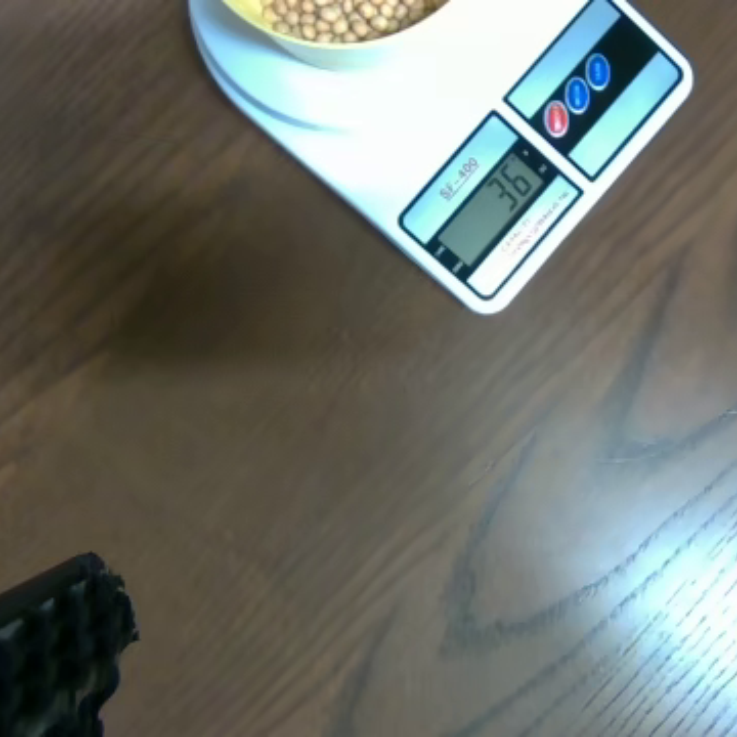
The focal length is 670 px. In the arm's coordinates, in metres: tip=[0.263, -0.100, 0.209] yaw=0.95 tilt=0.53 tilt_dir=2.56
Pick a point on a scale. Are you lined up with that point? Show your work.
Scale: pixel (473, 140)
Where the gripper would land: (448, 476)
Offset right in the picture ≈ 0.011 m
Offset up in the picture ≈ 0.151 m
Picture right, in the arm's axes = (cos(yaw), sin(yaw)) = (cos(0.95), sin(0.95)) = (0.582, 0.813)
Picture up, in the arm's axes = (-sin(yaw), cos(yaw)) = (-0.813, 0.582)
Move = offset right × picture right + offset up × picture up = 0.011 × (0.582, 0.813) + 0.151 × (-0.813, 0.582) = (-0.116, 0.097) m
New position = tip + move = (0.263, -0.100) + (-0.116, 0.097) = (0.147, -0.003) m
Length of the move = √((-0.116)² + 0.097²) = 0.151 m
Lined up (within 0.02 m)? 0.151 ≥ 0.02, so no
